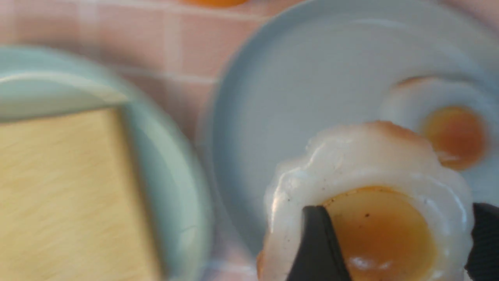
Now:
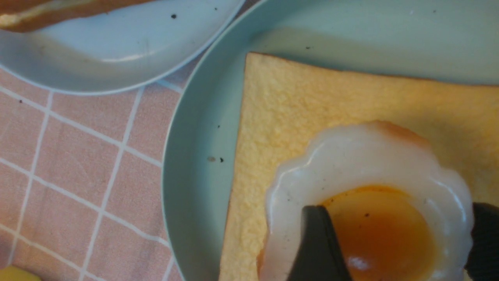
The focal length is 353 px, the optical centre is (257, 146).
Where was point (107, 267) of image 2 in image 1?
out of view
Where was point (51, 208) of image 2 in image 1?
out of view
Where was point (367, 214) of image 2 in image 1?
moved
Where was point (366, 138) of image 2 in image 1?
moved
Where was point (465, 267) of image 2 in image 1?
on the gripper
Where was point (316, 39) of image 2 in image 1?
[2, 104]
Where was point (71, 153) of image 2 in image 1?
out of view
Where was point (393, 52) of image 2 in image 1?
[57, 102]
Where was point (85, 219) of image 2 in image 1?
out of view
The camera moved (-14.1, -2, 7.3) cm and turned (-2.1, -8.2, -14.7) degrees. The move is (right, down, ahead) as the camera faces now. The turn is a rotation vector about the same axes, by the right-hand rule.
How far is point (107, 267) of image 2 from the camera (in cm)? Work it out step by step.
Match in image 1: out of view, so can't triangulate
Estimated depth ≈ 21.0 cm
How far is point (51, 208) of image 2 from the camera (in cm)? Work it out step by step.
Match in image 1: out of view, so can't triangulate
Estimated depth ≈ 21.3 cm
